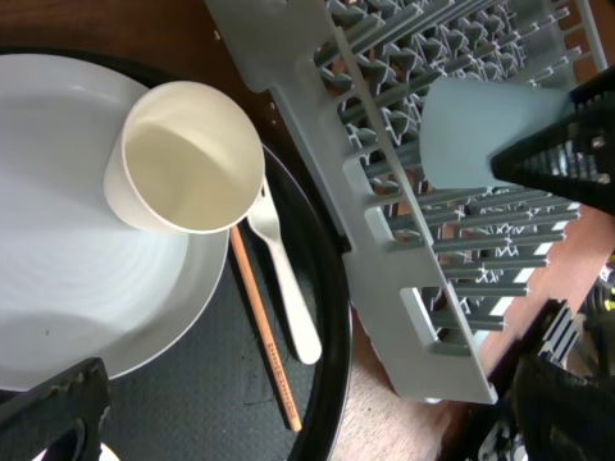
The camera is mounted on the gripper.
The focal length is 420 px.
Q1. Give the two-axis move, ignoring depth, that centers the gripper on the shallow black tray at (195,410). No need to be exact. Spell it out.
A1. Left by eight centimetres, down by sixteen centimetres.

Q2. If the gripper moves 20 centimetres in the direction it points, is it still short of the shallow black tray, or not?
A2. No.

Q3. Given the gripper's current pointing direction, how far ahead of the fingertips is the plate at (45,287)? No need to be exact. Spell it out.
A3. Thirteen centimetres.

